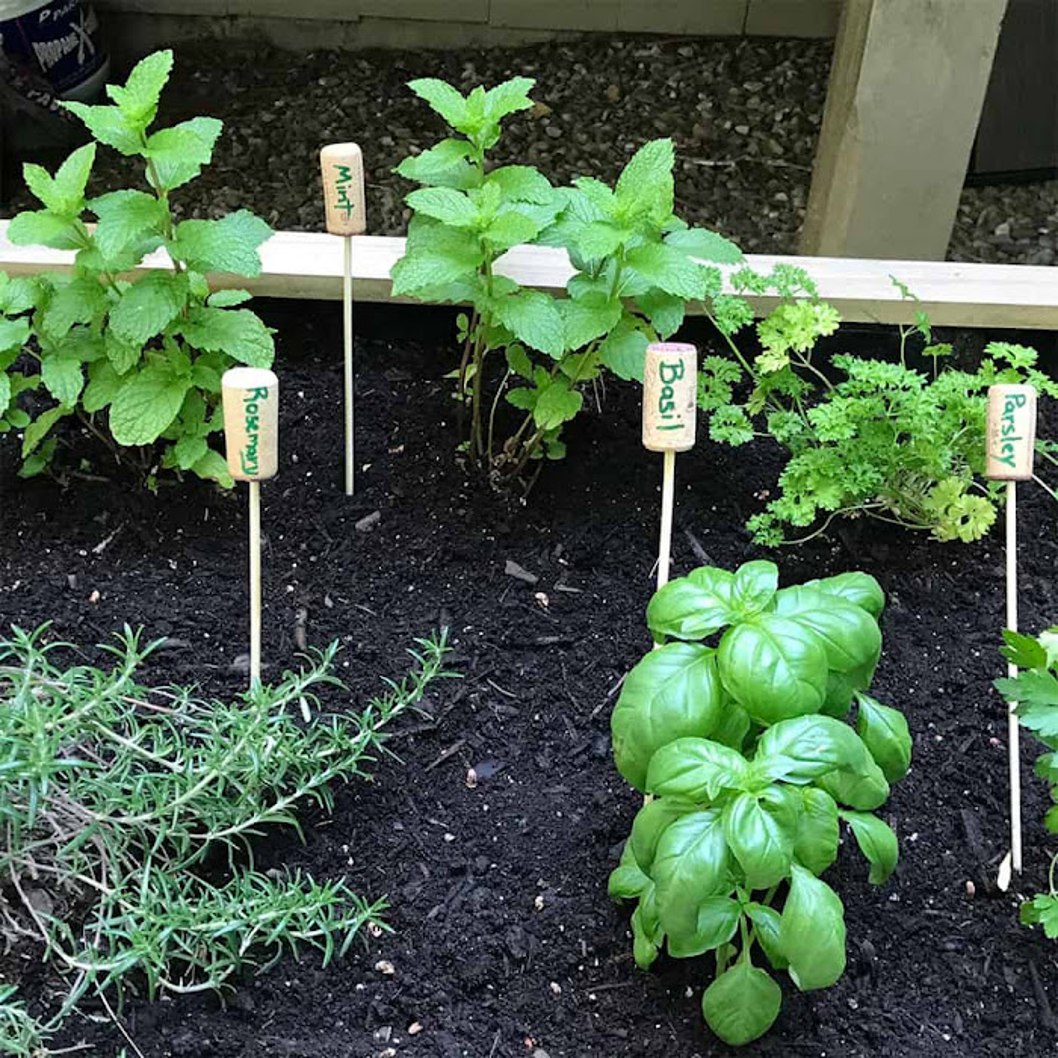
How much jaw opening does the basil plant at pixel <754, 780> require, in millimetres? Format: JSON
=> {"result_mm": 104}
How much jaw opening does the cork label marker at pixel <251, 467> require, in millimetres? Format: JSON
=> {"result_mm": 19}
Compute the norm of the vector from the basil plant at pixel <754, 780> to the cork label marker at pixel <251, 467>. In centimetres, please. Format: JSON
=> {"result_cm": 25.7}
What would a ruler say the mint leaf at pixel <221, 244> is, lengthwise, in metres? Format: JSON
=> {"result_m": 0.046}
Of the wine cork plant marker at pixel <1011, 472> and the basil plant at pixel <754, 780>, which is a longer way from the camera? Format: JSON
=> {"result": "wine cork plant marker"}
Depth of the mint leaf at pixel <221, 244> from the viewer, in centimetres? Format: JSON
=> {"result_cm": 91.8}
